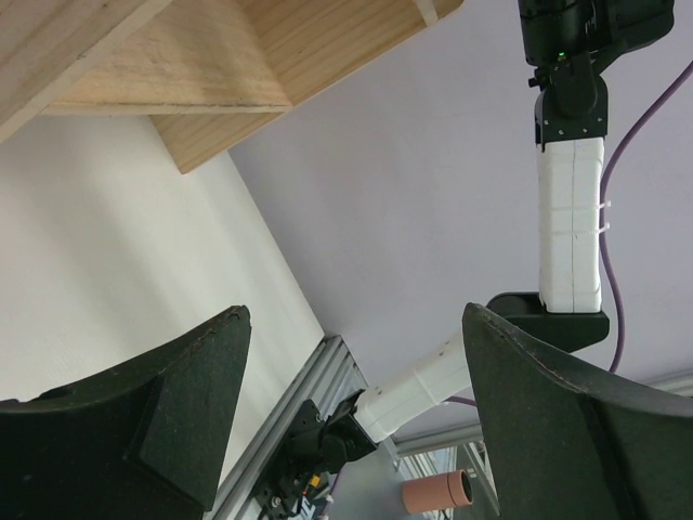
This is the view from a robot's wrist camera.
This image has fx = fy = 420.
Please report how much more distance separates the camera from the spot at (x=644, y=189) than from the spot at (x=546, y=41).
about 293mm

Could you figure out which of the spot at (x=170, y=141) and the spot at (x=363, y=125) is farther away?
the spot at (x=363, y=125)

Tell me which of the spot at (x=221, y=144) and the spot at (x=396, y=259) is more distant from the lens.
the spot at (x=396, y=259)

From this vantage point, how far off is the spot at (x=317, y=139)?
about 790mm

